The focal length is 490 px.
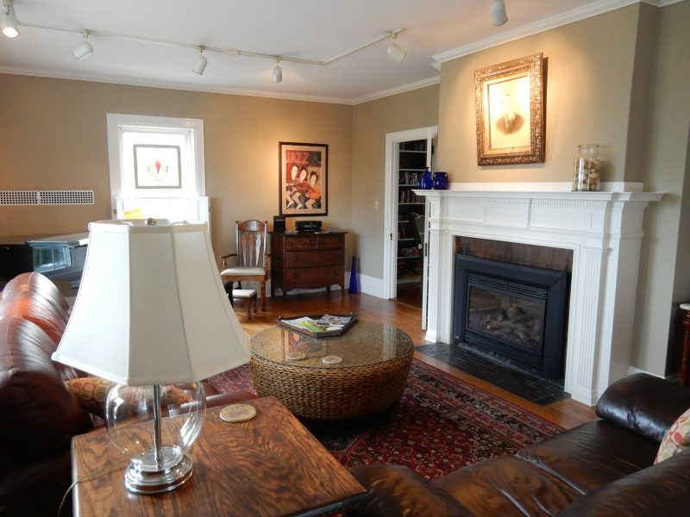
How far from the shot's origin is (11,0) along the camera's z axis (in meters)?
3.06

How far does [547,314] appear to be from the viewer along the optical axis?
11.7 feet

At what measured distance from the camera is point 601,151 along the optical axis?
3.18 metres

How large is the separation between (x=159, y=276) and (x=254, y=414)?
67 cm

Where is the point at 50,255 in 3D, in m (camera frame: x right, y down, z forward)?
(-2.58, -0.03, 4.28)

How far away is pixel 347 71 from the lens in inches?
193

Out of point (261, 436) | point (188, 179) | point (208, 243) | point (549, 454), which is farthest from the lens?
point (188, 179)

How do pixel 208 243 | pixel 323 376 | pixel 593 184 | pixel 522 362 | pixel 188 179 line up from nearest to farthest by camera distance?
pixel 208 243 < pixel 323 376 < pixel 593 184 < pixel 522 362 < pixel 188 179

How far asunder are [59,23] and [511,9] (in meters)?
3.15

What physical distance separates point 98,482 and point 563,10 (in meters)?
3.60

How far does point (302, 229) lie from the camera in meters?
6.13

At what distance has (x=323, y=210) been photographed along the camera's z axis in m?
6.64

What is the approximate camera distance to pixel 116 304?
1.01 metres

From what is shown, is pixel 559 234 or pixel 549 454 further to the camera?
pixel 559 234

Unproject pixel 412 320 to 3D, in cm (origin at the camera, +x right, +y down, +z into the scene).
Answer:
(73, 66, 525)

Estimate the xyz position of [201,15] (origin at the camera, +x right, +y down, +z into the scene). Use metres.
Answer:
(-0.98, -1.66, 3.34)

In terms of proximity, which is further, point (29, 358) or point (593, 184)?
point (593, 184)

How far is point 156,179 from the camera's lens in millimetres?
5770

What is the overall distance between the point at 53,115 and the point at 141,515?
5153 millimetres

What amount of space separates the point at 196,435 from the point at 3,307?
64.8 inches

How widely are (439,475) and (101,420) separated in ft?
5.12

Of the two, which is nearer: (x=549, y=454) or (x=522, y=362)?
(x=549, y=454)

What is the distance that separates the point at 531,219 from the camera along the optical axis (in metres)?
3.57
